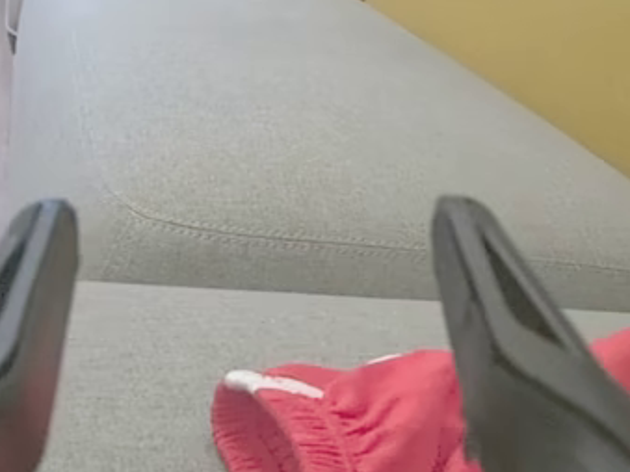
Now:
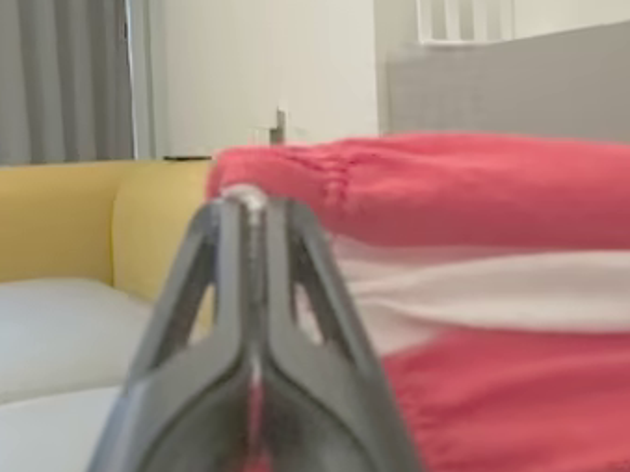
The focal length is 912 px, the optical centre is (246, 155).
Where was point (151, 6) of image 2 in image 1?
out of view
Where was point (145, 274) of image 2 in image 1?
out of view
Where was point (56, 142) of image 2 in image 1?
out of view
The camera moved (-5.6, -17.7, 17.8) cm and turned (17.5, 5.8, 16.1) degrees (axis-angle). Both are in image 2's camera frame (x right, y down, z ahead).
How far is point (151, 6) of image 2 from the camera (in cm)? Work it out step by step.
Match in image 1: out of view, so can't triangulate
Depth ≈ 328.0 cm
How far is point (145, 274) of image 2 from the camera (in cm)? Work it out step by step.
Match in image 1: out of view, so can't triangulate
Depth ≈ 225.2 cm
